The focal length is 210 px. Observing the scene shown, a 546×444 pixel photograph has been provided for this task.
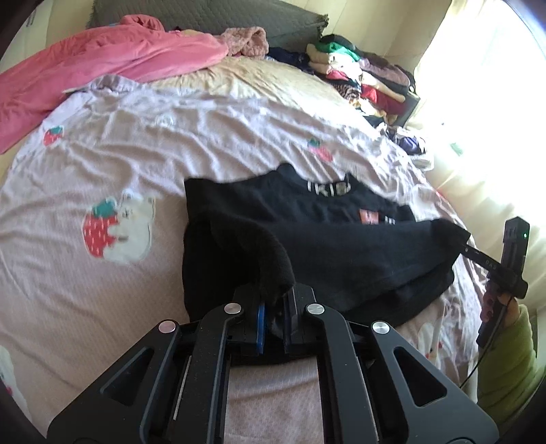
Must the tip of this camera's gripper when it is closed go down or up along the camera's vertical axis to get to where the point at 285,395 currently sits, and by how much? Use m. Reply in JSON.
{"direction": "down", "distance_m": 0.119}

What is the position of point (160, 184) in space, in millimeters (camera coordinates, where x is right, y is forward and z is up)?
(-136, 227, 40)

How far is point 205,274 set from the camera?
159mm

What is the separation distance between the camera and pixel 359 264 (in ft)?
0.658

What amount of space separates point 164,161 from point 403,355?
300 millimetres

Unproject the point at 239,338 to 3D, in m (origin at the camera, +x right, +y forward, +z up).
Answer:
(-0.012, 0.064, -0.042)

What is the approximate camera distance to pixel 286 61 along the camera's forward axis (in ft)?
4.414

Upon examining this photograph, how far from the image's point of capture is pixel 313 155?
0.395 meters

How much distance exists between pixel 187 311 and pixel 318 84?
135.2 cm

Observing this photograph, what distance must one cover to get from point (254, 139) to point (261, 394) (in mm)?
358

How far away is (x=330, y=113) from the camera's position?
2.395 feet

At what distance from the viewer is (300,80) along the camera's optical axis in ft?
3.328

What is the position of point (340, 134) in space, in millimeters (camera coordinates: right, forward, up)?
(185, 522, 228)

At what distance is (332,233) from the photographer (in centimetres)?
21.9

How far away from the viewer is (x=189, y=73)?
2.014ft

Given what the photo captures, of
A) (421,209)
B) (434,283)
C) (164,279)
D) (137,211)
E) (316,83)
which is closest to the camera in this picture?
(164,279)

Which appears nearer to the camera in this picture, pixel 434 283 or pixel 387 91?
pixel 434 283

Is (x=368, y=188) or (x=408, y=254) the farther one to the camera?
(x=368, y=188)

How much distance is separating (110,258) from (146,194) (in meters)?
0.086

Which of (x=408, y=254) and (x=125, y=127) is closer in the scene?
(x=408, y=254)

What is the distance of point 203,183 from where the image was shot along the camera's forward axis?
21.4 centimetres

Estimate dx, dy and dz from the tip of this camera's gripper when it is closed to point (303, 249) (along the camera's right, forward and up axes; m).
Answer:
(0.029, 0.065, 0.005)

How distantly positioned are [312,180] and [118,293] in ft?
1.040

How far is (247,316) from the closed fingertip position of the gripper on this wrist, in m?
0.056

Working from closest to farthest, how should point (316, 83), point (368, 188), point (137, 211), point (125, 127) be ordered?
point (137, 211)
point (125, 127)
point (368, 188)
point (316, 83)

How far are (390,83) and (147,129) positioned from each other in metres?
1.926

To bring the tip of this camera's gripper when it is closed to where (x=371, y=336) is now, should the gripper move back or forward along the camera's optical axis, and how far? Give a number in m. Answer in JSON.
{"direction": "back", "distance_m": 0.070}
